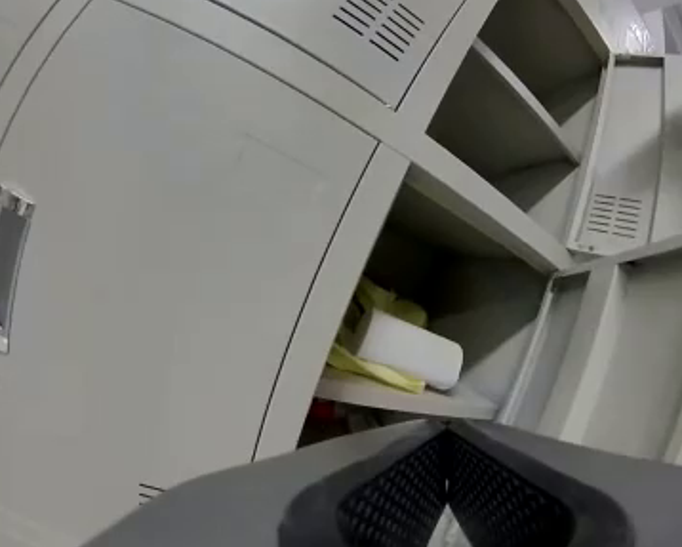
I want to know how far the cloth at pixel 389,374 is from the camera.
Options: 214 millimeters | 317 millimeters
317 millimeters
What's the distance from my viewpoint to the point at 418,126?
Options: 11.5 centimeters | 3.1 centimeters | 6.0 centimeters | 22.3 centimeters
22.3 centimeters
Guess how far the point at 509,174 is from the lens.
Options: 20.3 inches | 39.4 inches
20.3 inches
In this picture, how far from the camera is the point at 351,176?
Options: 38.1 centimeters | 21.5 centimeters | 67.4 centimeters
21.5 centimeters
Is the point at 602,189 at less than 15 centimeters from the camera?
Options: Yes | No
No
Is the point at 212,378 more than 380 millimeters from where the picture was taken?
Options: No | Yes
No
